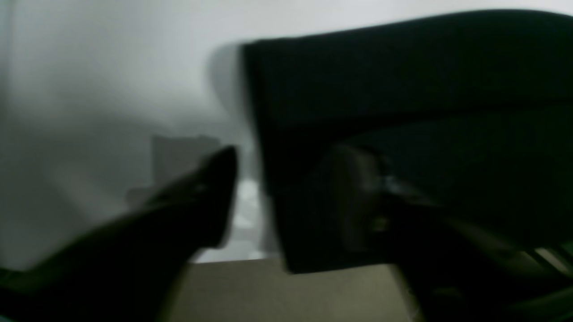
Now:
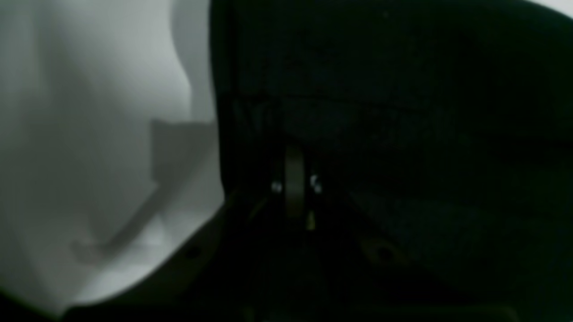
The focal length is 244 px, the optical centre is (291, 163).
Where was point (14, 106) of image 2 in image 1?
[104, 102]
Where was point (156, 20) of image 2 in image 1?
[209, 13]
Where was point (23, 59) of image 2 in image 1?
[107, 63]
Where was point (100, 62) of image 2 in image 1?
[170, 53]
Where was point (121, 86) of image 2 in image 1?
[188, 68]
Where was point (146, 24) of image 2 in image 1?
[202, 17]
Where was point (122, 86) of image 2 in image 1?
[189, 68]
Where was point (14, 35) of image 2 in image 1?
[98, 45]
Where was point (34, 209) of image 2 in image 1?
[128, 183]
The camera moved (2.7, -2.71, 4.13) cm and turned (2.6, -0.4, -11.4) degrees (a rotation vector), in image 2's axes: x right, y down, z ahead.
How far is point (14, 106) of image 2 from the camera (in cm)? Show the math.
In image 1: (104, 102)
Lens distortion: too large to triangulate
Depth ≈ 11.8 cm
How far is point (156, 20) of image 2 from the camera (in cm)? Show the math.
In image 1: (209, 13)
Lens distortion: small
With the camera's turn undone = (209, 13) rotated by (-2.6, 0.4, 11.4) degrees = (242, 16)
Shift in x = 242 − 156 = 86 px
Pixels from centre = 242 − 291 = -49 px
Depth = (focal length × move right − pixels from centre × move ahead) ÷ shift = (244 × 2.7 − (-49) × 4.13) ÷ 86 = (658.8 − (-202.37)) ÷ 86 = 861.17 ÷ 86 = 10.0 cm
